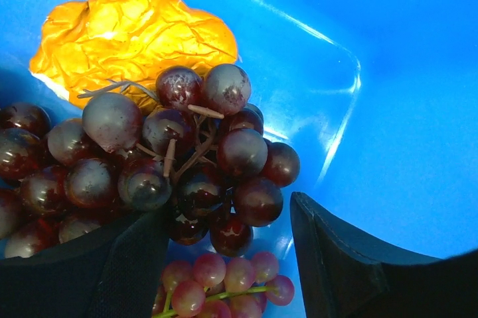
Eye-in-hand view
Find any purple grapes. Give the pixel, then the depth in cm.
column 160, row 159, 11 centimetres
